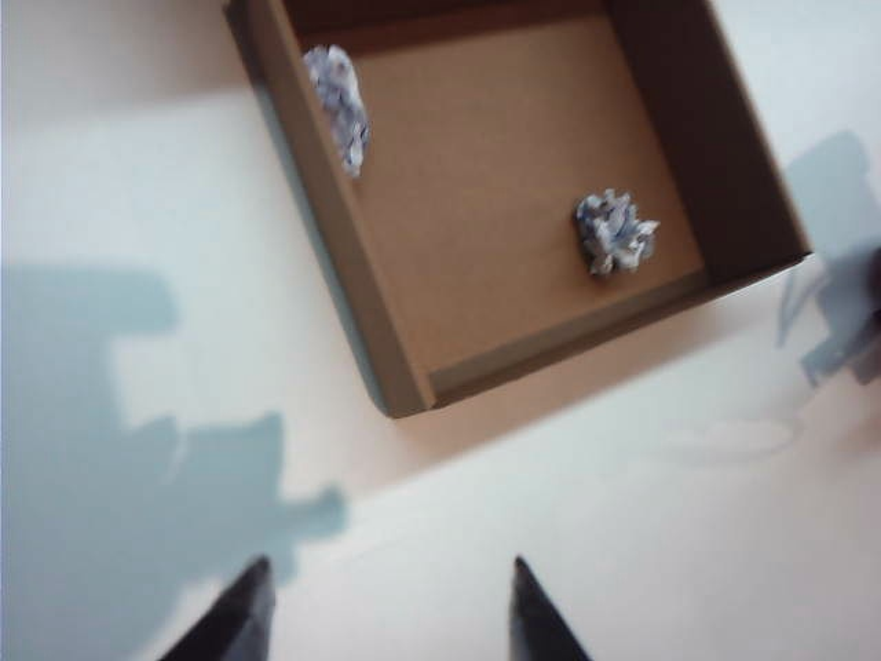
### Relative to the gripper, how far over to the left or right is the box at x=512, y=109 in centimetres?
Probably 3.8 cm to the right.

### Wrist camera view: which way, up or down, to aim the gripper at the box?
Shift up, then it points at the box.

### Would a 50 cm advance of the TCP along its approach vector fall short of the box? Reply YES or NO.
NO

